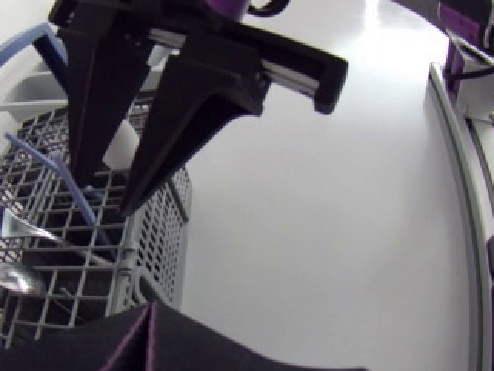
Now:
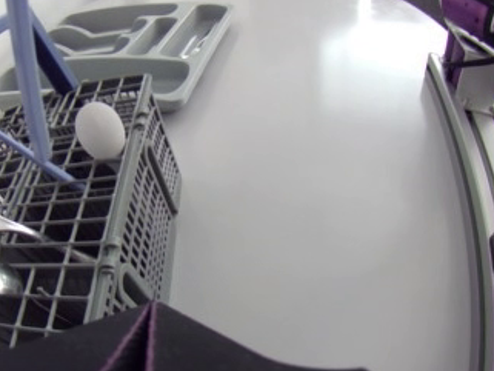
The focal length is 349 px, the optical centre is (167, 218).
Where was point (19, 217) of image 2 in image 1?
[41, 224]
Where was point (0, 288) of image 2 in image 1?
[25, 289]
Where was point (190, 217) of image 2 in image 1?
[200, 224]
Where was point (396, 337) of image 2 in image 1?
[395, 337]
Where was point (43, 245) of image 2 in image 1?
[63, 249]
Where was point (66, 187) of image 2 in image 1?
[85, 195]
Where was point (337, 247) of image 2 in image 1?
[340, 251]
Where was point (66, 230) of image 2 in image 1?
[86, 235]
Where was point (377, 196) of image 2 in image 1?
[379, 202]
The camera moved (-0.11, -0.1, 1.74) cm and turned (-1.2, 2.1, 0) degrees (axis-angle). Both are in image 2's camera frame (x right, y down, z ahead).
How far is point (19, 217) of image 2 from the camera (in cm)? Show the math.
Match in image 1: (41, 224)
Lens distortion: too large to triangulate
Depth by eye ~ 20.7 cm
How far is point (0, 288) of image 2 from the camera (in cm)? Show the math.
Match in image 1: (25, 289)
Lens distortion: too large to triangulate
Depth by eye ~ 16.0 cm
